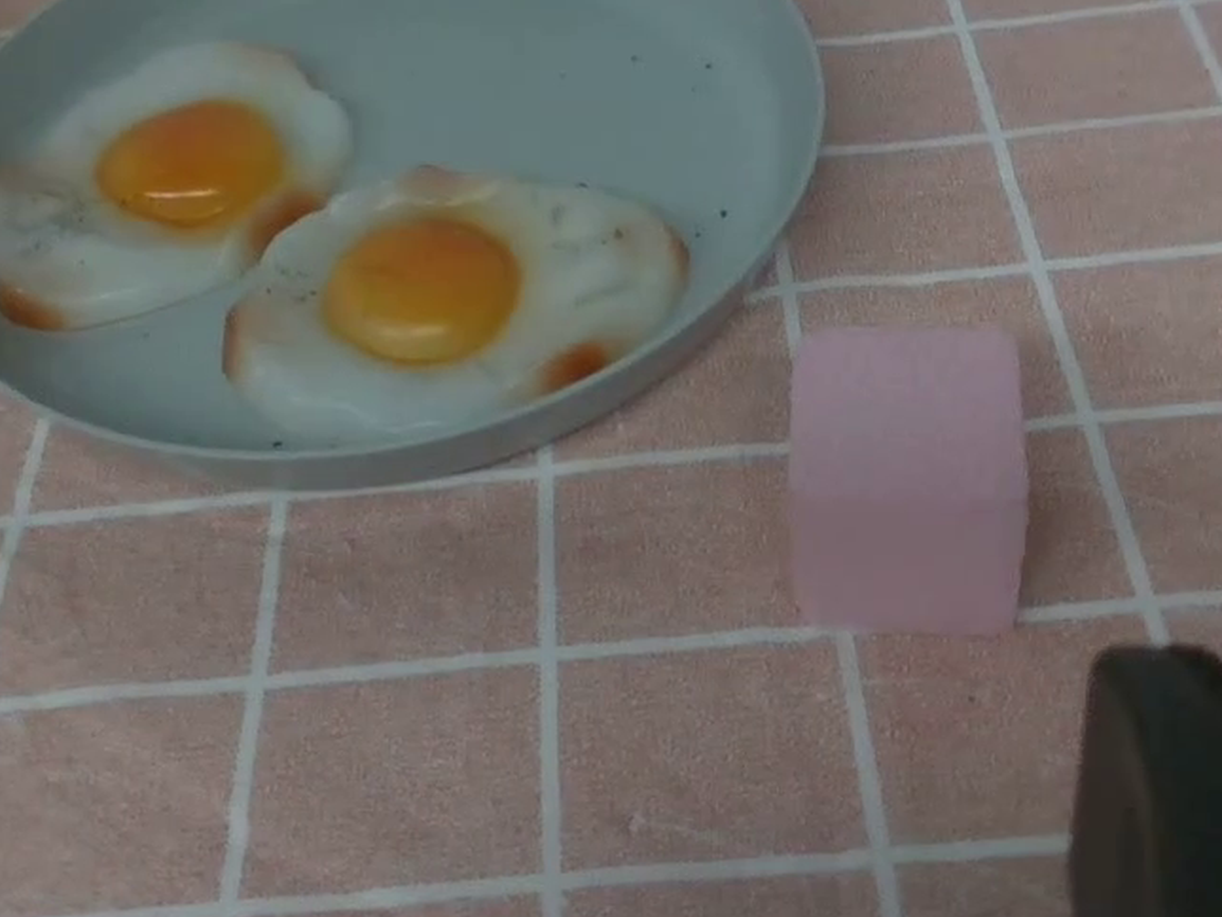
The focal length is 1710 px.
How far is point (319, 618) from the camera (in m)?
0.289
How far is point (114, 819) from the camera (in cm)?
26.7
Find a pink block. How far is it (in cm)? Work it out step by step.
Position in the image: (906, 476)
Edges: (908, 326), (908, 629)
Size in the image = 629 - 326 = 303 px
Actual size ~ 4.8 cm
Depth = focal length * actual size / size in the image = 1710 * 4.8 / 303 = 27.1 cm
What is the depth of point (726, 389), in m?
0.316
